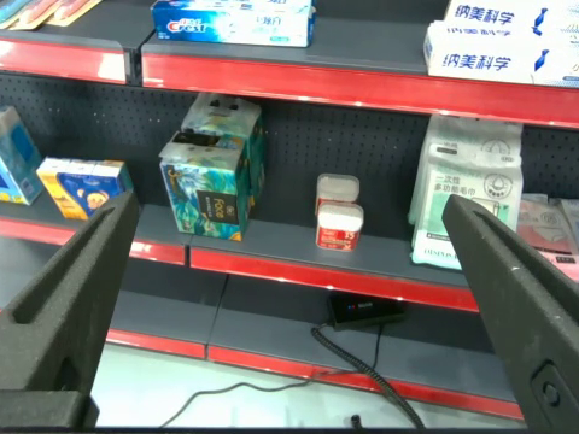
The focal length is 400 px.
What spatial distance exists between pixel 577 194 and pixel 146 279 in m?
1.02

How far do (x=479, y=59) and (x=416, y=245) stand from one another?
0.37m

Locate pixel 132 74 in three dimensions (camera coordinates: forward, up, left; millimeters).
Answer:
(478, 179, 197)

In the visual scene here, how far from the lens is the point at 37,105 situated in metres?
0.85

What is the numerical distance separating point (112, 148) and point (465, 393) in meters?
1.01

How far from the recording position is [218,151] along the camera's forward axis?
64.9cm

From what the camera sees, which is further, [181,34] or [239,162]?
[239,162]

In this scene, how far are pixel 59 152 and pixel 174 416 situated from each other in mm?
686

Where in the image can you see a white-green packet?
(467, 187)

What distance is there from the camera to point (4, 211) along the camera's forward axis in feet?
2.46

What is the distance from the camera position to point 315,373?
3.070ft

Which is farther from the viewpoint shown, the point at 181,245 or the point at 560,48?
the point at 181,245

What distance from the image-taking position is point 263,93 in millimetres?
471

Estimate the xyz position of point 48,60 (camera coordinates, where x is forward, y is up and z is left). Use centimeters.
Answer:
(48.1, 20.0, 30.8)

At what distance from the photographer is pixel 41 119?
2.899ft

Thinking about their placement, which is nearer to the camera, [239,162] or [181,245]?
[239,162]

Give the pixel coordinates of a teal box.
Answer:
[214, 169]

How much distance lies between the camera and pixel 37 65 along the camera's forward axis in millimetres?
485

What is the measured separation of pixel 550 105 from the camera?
1.484 feet
